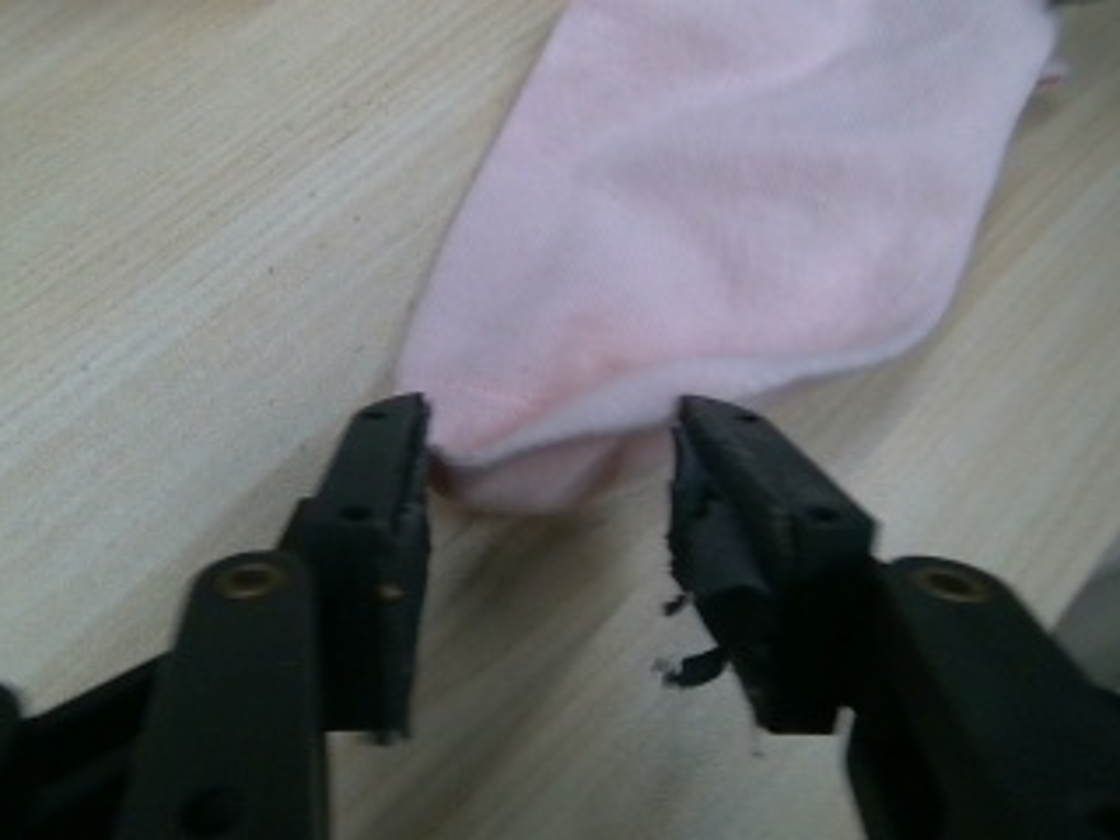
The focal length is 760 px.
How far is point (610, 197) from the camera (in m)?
0.14
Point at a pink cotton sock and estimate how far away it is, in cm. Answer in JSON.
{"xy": [719, 218], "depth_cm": 13.7}
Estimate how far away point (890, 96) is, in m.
0.14
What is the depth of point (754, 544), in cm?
7.7
